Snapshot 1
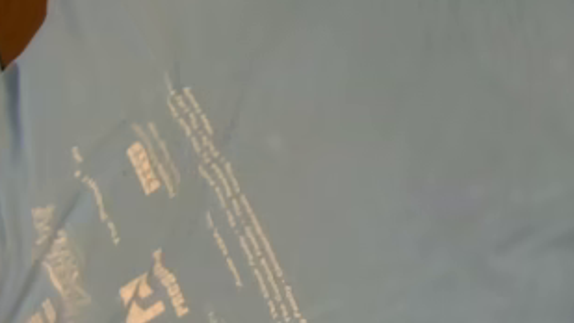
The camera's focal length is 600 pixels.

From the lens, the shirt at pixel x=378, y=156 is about 343 millimetres away.
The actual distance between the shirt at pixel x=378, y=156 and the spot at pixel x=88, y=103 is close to 268 millimetres.
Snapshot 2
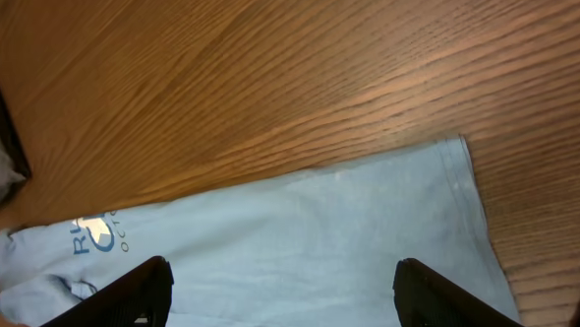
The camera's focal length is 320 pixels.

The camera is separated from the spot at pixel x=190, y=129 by 355 millimetres.
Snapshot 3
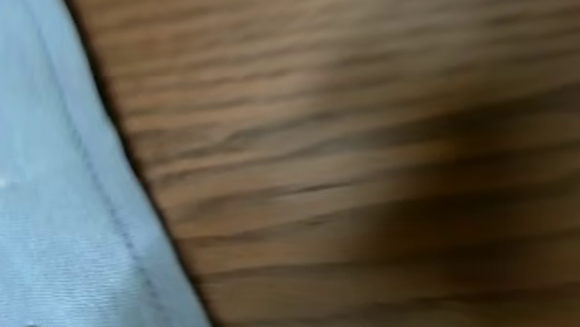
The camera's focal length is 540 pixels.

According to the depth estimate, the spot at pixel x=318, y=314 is 123 millimetres from the camera.
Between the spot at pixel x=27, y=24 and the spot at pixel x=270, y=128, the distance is 67 millimetres.
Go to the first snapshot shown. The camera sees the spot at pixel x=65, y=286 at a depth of 534 millimetres.
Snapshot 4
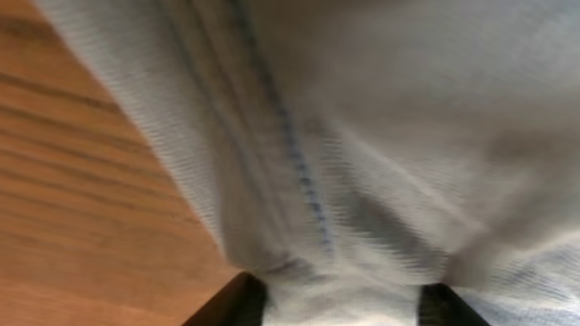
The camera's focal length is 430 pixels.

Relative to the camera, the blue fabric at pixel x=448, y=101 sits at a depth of 52 millimetres.
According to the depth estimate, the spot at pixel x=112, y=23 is 53 millimetres from the camera.
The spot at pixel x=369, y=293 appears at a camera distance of 99 millimetres.
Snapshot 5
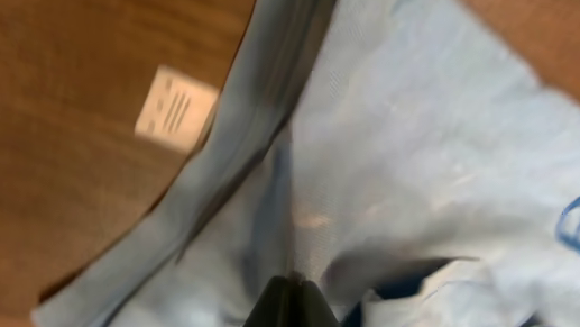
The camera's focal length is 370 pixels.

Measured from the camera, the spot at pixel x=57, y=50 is 127 millimetres away.
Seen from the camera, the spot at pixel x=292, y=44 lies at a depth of 132 millimetres.
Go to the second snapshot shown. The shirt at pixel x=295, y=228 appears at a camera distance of 308 millimetres.
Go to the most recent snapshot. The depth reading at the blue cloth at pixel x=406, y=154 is 149 millimetres.
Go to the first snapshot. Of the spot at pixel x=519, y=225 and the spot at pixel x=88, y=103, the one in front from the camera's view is the spot at pixel x=519, y=225.
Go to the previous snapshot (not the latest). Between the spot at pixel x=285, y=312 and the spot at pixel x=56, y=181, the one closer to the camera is the spot at pixel x=56, y=181.
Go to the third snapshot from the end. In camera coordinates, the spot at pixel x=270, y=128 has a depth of 120 millimetres.
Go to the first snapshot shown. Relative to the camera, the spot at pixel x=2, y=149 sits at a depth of 583 millimetres.
